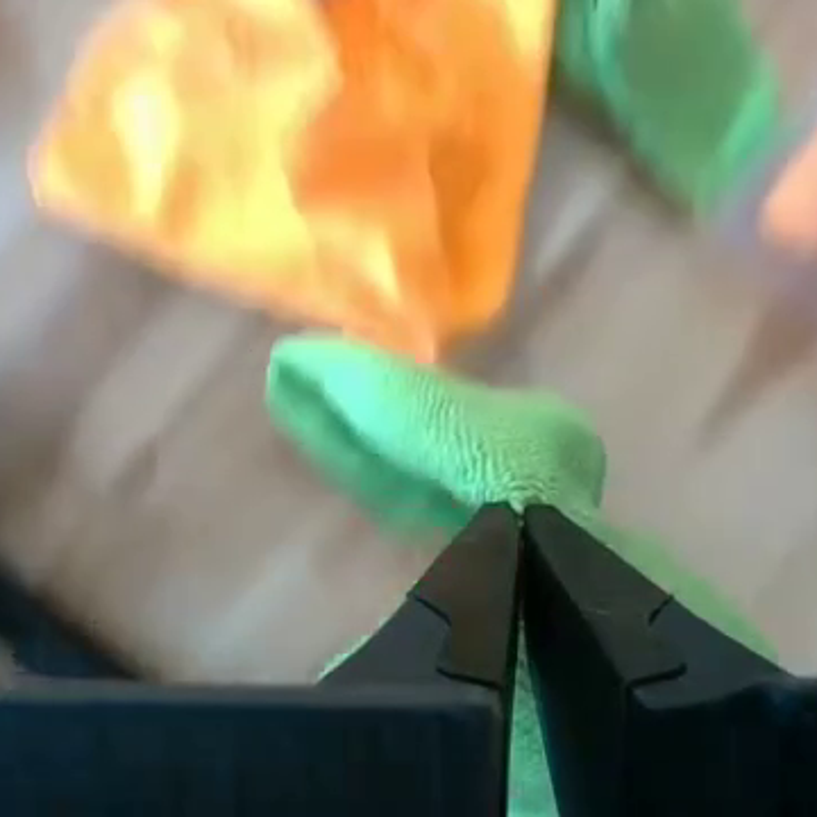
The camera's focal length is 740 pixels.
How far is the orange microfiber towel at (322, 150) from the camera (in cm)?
31.6
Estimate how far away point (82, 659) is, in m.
0.311
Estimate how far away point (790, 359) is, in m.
0.354
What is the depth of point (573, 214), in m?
0.345
